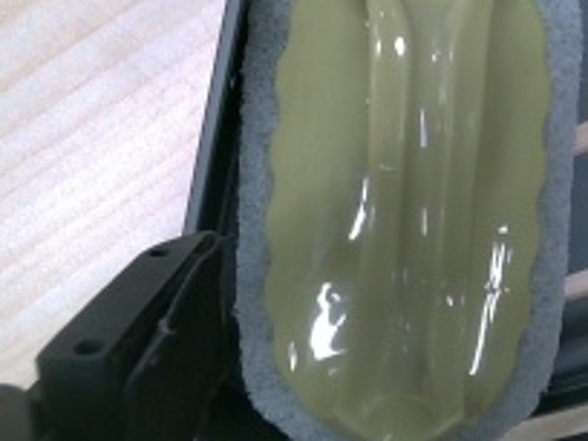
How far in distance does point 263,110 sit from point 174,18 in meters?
0.045

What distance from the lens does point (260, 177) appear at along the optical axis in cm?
14.5

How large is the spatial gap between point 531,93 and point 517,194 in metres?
0.022

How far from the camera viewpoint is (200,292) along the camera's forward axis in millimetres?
91

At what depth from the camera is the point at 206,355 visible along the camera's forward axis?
93 millimetres

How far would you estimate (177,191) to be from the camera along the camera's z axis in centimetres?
17.8

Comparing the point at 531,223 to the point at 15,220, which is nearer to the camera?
the point at 531,223

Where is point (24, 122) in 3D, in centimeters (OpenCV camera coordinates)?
(-7.1, -2.6, 17.7)

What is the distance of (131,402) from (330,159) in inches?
2.96

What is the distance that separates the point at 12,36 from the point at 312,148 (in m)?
0.092

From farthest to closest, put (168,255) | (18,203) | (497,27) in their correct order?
(18,203) → (497,27) → (168,255)

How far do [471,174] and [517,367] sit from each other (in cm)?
5.0

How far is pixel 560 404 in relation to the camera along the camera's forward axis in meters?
0.173

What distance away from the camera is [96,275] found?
18.3 cm

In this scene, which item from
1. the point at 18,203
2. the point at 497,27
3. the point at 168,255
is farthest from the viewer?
the point at 18,203

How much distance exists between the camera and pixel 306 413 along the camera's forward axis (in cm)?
14.9

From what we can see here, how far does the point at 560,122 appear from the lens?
0.465 ft

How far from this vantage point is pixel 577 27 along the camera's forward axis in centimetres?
14.1

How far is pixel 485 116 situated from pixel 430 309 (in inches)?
1.67

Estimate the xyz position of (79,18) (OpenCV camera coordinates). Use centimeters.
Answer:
(-5.5, -5.2, 17.2)

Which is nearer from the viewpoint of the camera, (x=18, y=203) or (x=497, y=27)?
(x=497, y=27)

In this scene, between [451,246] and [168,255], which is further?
[451,246]

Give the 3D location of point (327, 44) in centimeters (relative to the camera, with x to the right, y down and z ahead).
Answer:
(0.7, -3.7, 13.2)
